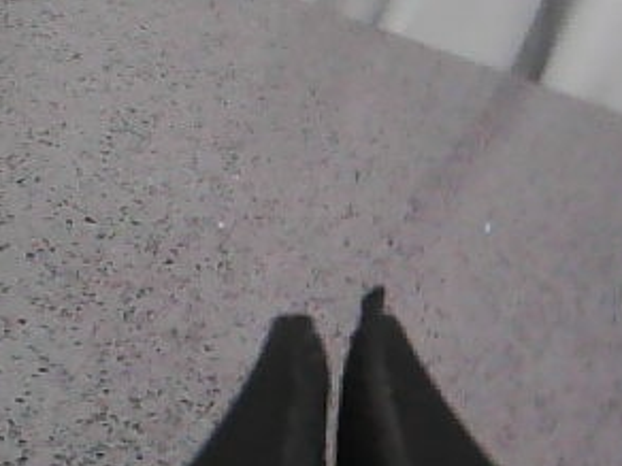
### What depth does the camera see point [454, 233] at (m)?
That's 0.461 m.

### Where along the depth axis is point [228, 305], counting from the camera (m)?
0.362 m or so.

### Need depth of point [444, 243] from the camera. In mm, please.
About 450 mm.

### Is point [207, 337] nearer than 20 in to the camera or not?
Yes.

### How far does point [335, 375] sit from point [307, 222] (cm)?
I'd say 11.7 cm.

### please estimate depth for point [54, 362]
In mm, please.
Maybe 312 mm.

